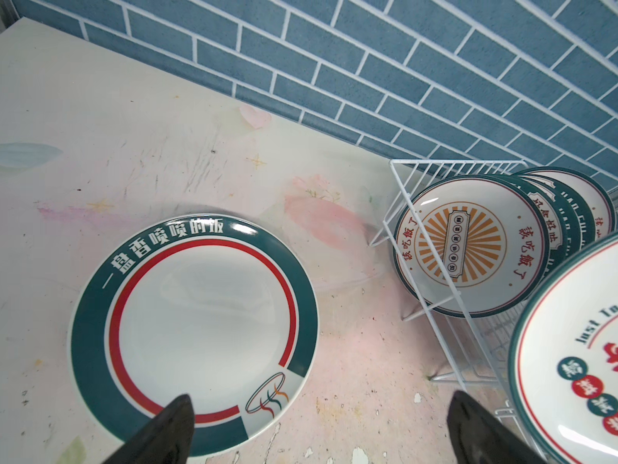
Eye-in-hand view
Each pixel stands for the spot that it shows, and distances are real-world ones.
Report the point-to-point distance between the point at (x=199, y=202) and the point at (x=133, y=73).
226 mm
Is the point at (x=215, y=29) more in the foreground than the point at (x=552, y=337)? Answer yes or no.
No
How far off is the point at (x=75, y=24) from whoever took this picture?
420 mm
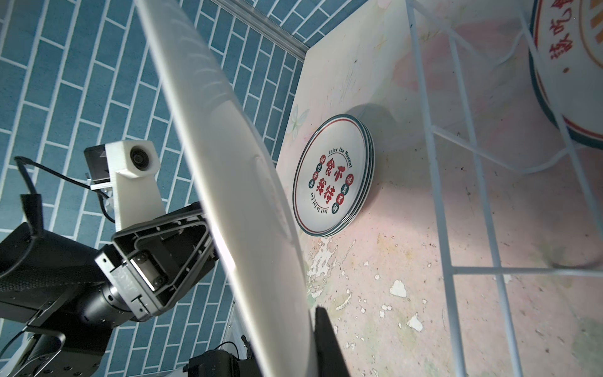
Report the point-to-point distance between the point at (x=96, y=361) and the point at (x=356, y=43).
582 mm
Is the point at (x=172, y=264) more in the foreground than the point at (x=415, y=139)? Answer yes or no.
Yes
How far off is the point at (x=96, y=361) from whoever took this picture?
202 mm
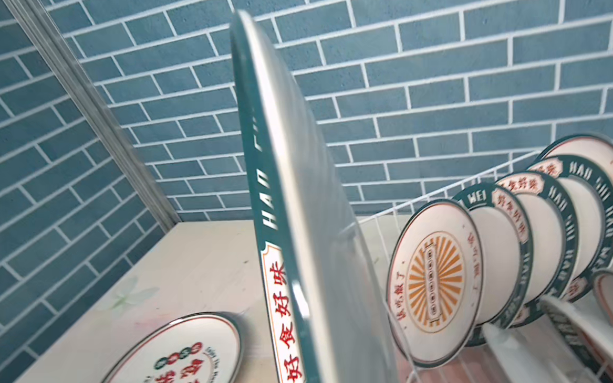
Report the point-to-point distance between the point at (x=342, y=2) and the point at (x=210, y=86).
294 mm
Is the point at (x=342, y=2) more in the foreground than the point at (x=498, y=216)? Answer yes or no.
No
How far off is the point at (x=596, y=3) from whoever took this picture?
397 mm
